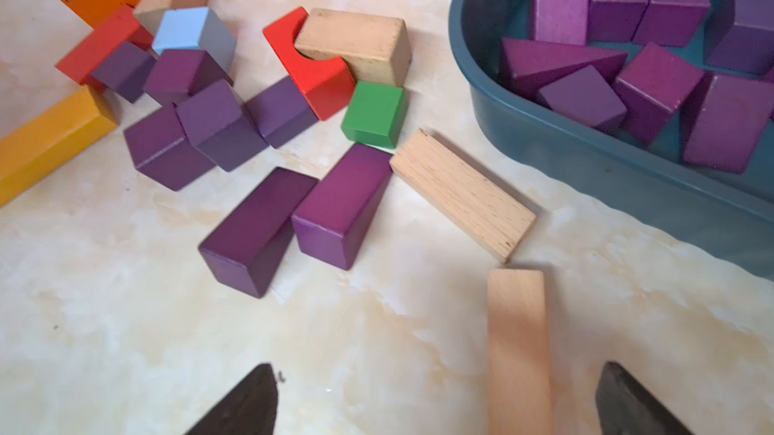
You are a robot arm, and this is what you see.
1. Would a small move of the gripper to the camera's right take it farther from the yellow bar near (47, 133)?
yes
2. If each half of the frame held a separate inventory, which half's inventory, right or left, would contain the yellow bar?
left
